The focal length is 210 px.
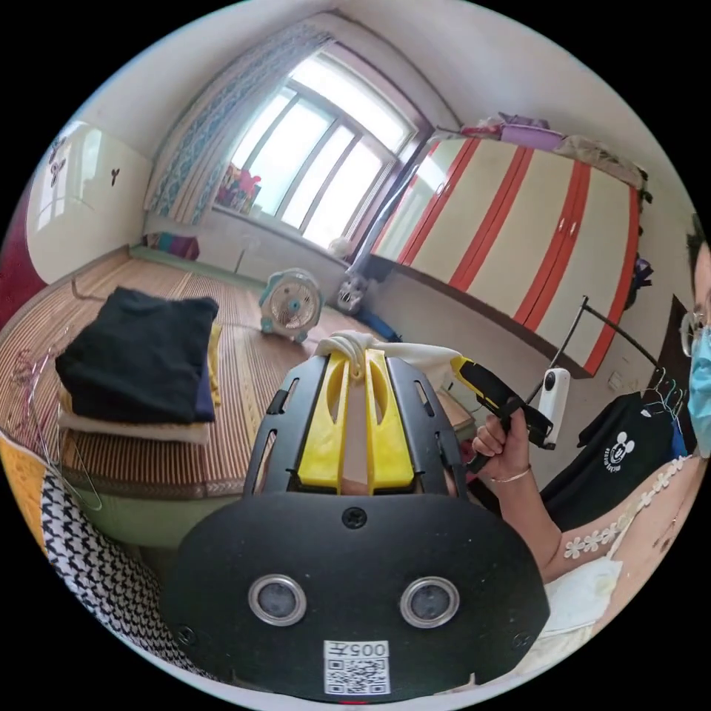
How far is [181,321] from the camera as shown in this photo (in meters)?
0.350

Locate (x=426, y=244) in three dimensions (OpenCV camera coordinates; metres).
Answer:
(0.506, -0.851, 1.346)

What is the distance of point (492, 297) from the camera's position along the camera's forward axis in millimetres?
1048

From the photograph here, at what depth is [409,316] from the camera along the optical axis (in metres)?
1.975

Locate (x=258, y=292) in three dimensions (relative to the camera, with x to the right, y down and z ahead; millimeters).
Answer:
(-725, -496, 1376)

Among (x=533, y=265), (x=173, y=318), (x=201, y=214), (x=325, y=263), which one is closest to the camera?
(x=173, y=318)

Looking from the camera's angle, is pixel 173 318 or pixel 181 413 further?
pixel 173 318

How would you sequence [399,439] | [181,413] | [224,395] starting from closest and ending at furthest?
[399,439], [181,413], [224,395]

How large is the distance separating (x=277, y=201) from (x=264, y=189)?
16.7 centimetres

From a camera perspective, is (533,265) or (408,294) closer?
(533,265)

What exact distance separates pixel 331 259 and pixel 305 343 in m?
1.291

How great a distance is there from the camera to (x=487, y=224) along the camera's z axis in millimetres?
1028

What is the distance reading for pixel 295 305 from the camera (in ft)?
3.061

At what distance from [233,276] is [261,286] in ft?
0.825

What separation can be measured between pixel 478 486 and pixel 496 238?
5.972 ft

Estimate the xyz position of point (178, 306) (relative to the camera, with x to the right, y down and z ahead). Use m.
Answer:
(-0.419, -0.126, 0.372)

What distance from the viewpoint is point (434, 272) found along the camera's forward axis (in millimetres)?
1306

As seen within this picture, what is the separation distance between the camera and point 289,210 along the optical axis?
1.665 meters

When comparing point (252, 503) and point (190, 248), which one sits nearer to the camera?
point (252, 503)

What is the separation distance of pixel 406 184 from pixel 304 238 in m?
1.081

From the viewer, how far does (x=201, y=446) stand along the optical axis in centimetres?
34.3

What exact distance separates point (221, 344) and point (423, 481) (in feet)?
2.588

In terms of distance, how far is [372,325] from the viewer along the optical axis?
2029 mm
